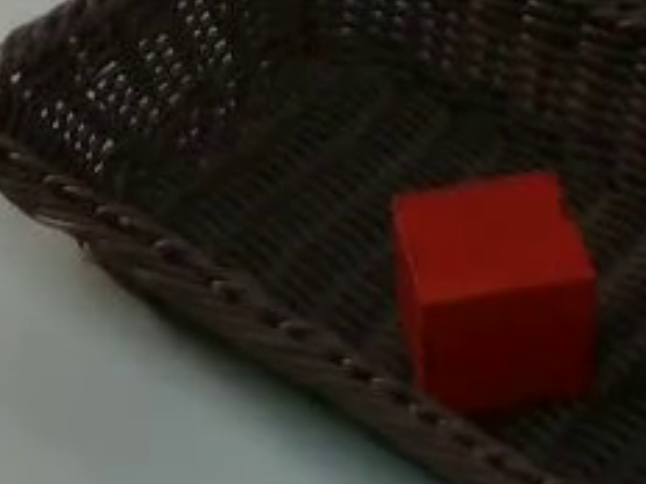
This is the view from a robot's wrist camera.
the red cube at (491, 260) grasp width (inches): 2.2
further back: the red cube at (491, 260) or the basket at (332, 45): basket
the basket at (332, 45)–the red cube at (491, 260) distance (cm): 18.4
